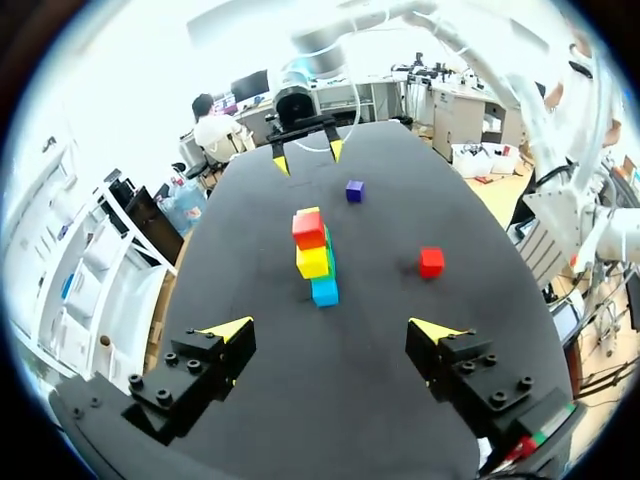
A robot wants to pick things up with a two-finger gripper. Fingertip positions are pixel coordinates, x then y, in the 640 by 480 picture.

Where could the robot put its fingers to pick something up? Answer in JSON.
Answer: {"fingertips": [[412, 266], [445, 266]]}

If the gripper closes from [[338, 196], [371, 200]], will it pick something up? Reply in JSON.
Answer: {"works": true}

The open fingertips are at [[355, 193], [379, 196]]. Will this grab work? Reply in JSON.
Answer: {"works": false, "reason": "finger_hits_object"}

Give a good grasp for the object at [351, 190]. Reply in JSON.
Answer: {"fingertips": [[344, 194], [368, 196]]}

